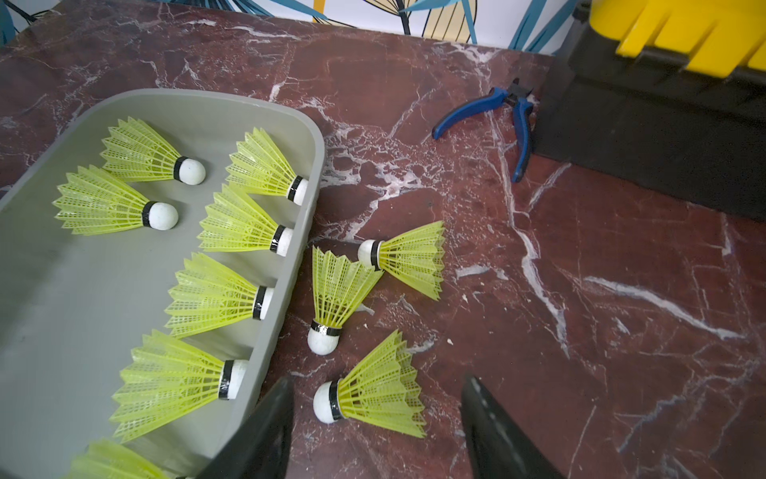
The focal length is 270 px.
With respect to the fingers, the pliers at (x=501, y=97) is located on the right.
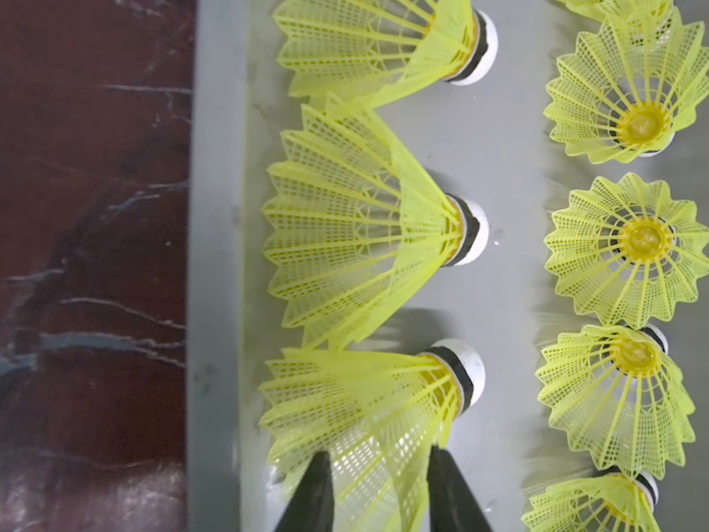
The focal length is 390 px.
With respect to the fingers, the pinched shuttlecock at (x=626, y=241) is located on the right.
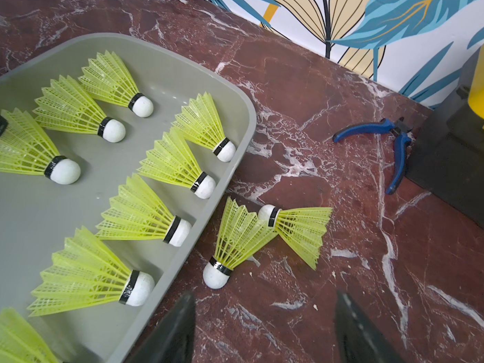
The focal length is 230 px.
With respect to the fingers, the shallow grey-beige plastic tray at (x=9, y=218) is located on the left.
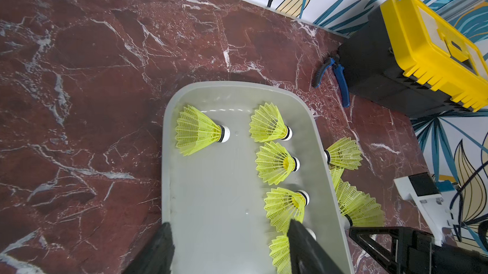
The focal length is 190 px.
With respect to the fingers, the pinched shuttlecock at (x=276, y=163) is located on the right.
